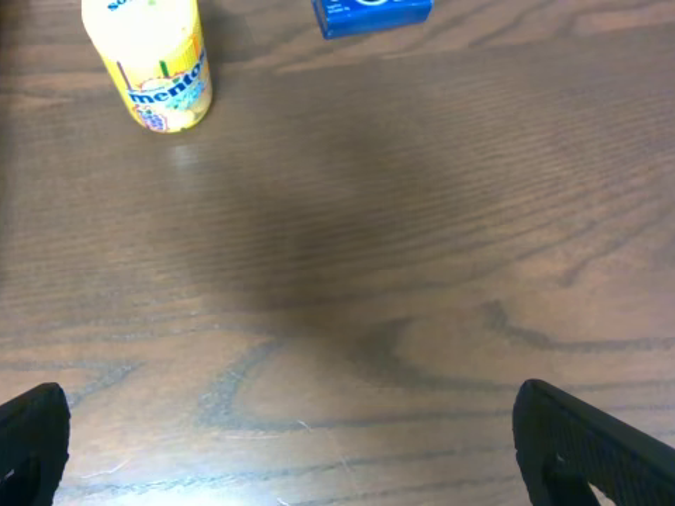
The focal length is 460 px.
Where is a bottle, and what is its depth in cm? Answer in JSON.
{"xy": [145, 35], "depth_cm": 21.8}
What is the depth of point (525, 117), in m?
0.31
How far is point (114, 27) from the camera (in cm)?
21.4
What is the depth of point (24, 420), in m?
0.08
